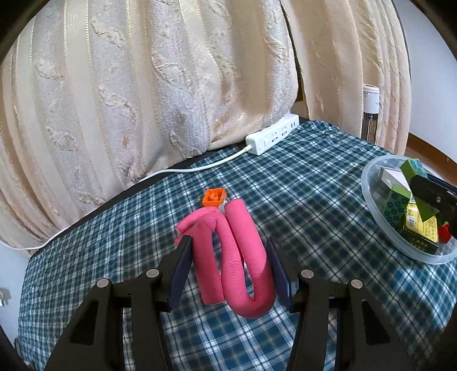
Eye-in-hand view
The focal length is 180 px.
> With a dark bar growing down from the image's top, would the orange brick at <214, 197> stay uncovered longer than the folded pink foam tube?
no
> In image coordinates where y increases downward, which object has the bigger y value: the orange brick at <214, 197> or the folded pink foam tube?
the folded pink foam tube
